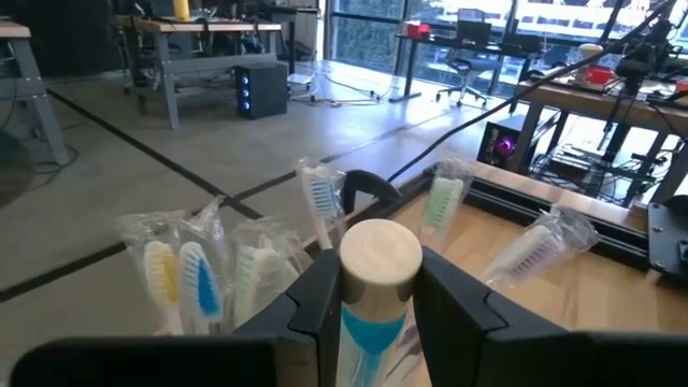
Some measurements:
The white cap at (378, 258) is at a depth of 0.09 metres.
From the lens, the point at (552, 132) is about 2.41 metres away.
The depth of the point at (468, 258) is 0.43 metres.
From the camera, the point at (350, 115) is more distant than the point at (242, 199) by 1.59 metres.
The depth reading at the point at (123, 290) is 1.44 metres.
